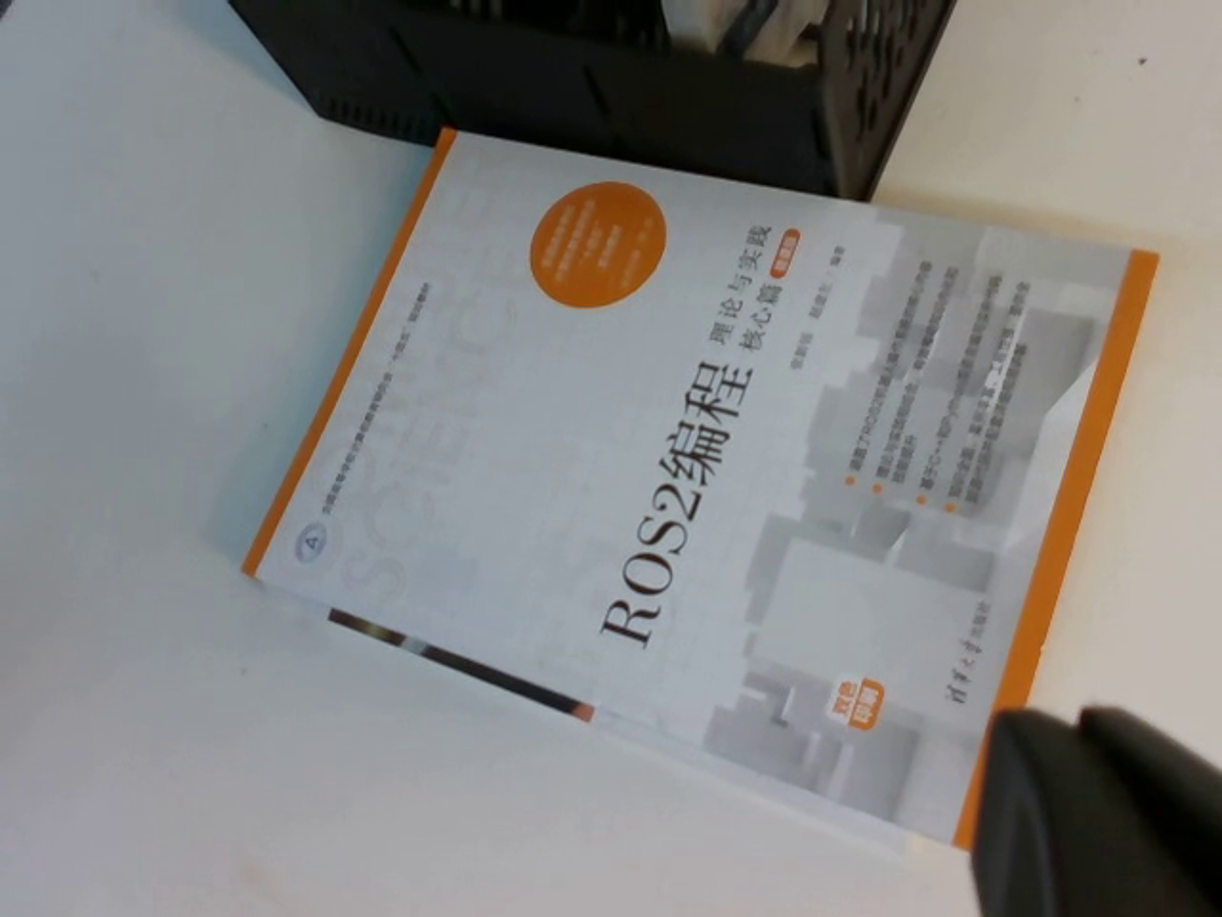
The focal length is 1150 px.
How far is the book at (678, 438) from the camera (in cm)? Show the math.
Real size ≈ 26.1 cm
Endpoints: (351, 339), (1067, 557)
Size in the image = √((1067 − 351)² + (557 − 339)²) = 748 px
Distance = focal length × real size ÷ size in the image = 1150 × 26.1 ÷ 748 = 40.1 cm
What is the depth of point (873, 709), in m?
0.341
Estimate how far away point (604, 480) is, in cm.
38.9
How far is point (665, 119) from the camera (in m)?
0.393
